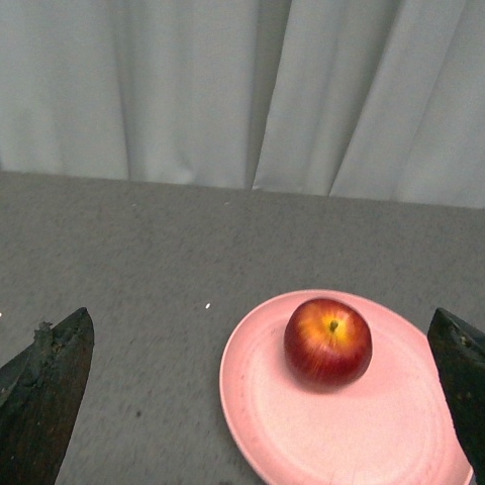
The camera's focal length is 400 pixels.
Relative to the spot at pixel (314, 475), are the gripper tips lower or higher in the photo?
higher

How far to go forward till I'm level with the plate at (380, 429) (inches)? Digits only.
5.8

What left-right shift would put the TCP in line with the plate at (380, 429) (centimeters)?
right by 13.2

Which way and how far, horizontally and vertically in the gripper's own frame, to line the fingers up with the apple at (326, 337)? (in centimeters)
right by 8.1, then down by 17.1

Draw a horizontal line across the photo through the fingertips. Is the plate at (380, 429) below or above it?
below

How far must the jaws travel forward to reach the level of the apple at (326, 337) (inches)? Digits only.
7.1

